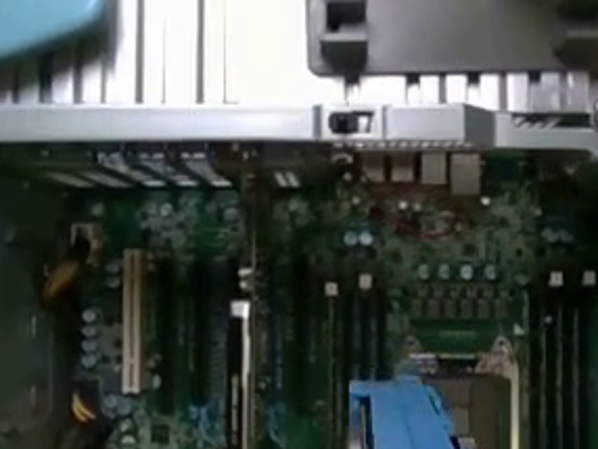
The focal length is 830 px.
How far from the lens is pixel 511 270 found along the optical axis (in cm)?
50.2

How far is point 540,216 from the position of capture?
19.83 inches

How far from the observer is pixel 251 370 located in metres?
0.436

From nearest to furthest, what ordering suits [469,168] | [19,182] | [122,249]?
[19,182] → [469,168] → [122,249]

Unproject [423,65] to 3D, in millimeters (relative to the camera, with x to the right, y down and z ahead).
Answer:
(81, -102, 530)

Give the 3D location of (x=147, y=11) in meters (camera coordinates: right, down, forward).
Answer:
(-0.098, -0.138, 0.544)

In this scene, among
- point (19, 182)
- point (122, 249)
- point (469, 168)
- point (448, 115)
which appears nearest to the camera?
point (448, 115)

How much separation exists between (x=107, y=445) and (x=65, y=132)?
227 millimetres

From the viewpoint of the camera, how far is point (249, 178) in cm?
44.9

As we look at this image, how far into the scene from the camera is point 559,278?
48.4 cm

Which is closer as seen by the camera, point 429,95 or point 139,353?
point 139,353

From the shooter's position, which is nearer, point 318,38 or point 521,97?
point 318,38

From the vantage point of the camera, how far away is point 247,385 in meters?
0.435

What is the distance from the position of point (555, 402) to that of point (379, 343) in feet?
0.375

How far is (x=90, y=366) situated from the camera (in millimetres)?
505

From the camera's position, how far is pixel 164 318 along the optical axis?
50.9cm

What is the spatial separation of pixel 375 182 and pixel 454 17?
4.89 inches

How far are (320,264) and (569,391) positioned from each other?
0.565 feet

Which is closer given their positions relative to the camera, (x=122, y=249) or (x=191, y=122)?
(x=191, y=122)

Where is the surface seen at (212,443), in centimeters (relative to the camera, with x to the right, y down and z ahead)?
(-5.3, 13.5, 50.7)

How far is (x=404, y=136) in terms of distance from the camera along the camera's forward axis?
0.359 meters

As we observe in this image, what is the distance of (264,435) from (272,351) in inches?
2.02

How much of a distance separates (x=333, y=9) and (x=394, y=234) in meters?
0.143
